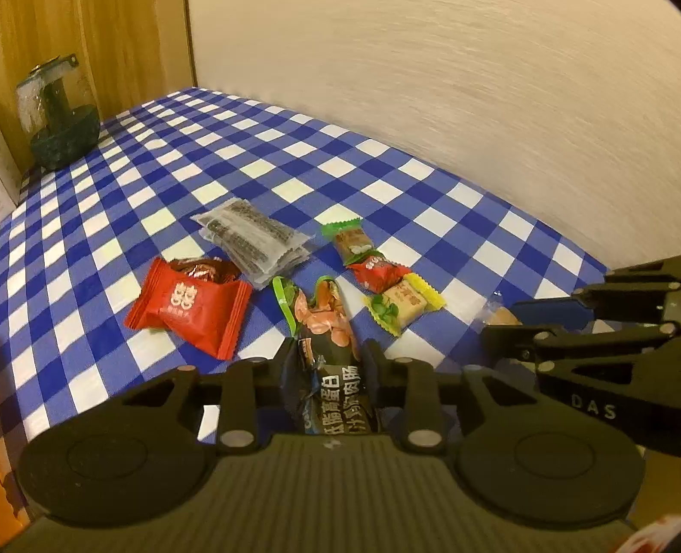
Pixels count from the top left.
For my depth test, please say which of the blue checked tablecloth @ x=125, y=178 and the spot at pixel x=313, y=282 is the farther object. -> The blue checked tablecloth @ x=125, y=178.
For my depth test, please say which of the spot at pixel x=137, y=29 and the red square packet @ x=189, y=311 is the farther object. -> The spot at pixel x=137, y=29.
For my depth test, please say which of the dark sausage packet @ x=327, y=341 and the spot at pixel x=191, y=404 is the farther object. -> The dark sausage packet @ x=327, y=341.
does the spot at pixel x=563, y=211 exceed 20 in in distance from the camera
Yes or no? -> No.
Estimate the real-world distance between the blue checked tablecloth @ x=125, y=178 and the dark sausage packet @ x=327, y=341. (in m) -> Around 0.309 m.
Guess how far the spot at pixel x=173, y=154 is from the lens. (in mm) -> Around 320 mm.
